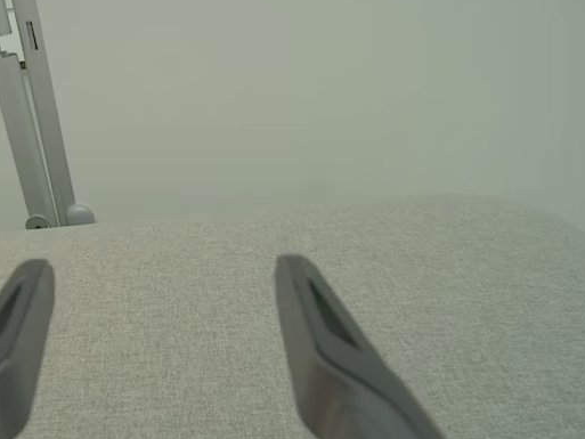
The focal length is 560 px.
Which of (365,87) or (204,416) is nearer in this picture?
(204,416)

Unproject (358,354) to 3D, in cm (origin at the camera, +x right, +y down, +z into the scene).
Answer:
(0.9, 2.0, 8.9)

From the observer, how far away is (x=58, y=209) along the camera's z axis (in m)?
0.772

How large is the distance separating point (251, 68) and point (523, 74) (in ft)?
1.138

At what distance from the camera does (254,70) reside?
2.424 ft

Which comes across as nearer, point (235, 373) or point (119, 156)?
point (235, 373)

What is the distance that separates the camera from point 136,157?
761mm

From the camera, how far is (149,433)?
0.266 metres

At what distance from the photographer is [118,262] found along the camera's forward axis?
409mm

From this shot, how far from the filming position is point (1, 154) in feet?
2.318

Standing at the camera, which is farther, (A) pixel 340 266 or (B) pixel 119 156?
(B) pixel 119 156

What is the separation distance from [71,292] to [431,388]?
23.0cm

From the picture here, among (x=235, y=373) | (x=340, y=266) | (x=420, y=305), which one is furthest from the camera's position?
(x=340, y=266)

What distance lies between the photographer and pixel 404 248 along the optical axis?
0.441 m

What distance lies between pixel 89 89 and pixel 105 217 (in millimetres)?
191

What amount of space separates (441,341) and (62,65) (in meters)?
0.572

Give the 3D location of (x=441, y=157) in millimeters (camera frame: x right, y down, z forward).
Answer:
(197, -84, 847)

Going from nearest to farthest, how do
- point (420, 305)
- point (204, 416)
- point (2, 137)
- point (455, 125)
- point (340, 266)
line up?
point (204, 416)
point (420, 305)
point (340, 266)
point (2, 137)
point (455, 125)

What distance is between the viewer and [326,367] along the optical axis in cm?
8.6

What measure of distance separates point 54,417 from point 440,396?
0.642 feet

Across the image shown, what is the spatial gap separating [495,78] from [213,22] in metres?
0.369

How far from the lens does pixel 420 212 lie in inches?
19.81

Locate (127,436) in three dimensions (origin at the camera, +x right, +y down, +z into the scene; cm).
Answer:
(-7.9, 10.7, 26.3)
